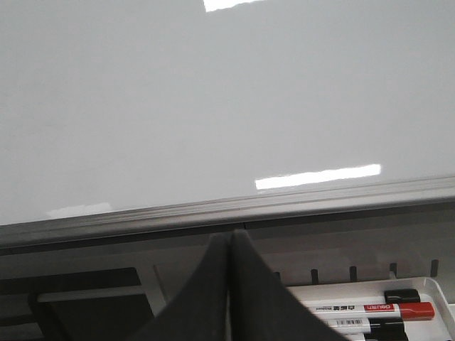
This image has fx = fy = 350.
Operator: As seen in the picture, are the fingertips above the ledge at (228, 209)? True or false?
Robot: False.
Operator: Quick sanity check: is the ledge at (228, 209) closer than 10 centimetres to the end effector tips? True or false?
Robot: False.
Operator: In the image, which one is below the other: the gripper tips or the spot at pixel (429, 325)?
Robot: The spot at pixel (429, 325).
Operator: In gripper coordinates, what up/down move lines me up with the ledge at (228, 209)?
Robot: Down by 7.0 centimetres.
